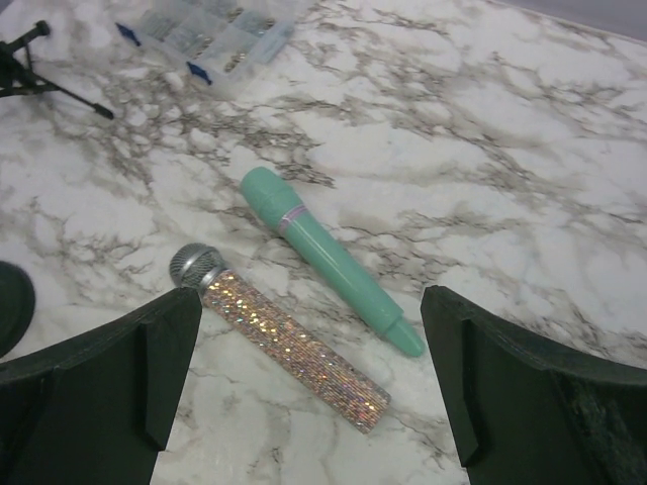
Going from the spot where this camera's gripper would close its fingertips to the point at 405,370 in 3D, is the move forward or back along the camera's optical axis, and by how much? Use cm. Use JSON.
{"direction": "forward", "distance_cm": 20.9}

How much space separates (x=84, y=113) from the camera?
48.2 centimetres

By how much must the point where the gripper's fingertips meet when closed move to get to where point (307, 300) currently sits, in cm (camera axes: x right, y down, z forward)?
(-1.2, 3.5, 23.6)

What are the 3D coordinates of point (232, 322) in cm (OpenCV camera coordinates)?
(-8.4, 7.0, 35.4)

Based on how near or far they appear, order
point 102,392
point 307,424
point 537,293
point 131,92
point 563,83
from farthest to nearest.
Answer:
point 131,92, point 563,83, point 537,293, point 307,424, point 102,392

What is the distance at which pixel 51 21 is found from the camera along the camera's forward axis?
540 millimetres

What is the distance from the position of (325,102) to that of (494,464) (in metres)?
0.435

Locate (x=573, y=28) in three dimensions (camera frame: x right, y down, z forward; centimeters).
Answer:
(30.3, -26.5, 48.0)

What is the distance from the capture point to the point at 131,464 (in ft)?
0.319

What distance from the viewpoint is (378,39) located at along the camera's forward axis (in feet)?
1.617

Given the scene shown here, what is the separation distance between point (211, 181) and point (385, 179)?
190mm

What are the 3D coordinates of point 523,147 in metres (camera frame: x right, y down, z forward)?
(0.214, -0.106, 0.428)

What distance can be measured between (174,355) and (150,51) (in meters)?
0.514

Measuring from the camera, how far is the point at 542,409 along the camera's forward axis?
0.069 m

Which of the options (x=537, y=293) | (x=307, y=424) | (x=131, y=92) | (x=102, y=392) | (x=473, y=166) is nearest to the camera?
(x=102, y=392)

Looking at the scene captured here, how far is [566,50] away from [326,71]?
289mm

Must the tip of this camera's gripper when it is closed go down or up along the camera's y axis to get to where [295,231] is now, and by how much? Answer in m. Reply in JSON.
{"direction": "up", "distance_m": 0.032}

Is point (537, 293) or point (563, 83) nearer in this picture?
point (537, 293)

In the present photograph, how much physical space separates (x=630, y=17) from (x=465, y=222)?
33.0cm

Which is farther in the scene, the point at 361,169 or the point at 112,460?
the point at 361,169

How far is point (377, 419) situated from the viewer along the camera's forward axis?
31.4 cm

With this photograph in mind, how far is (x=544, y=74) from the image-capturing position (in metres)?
0.460

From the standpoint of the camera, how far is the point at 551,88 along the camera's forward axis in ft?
1.484

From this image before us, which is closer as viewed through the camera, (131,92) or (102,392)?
(102,392)

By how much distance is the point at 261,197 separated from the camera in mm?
383

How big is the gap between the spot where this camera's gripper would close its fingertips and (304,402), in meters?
0.239

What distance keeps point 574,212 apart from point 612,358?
143mm
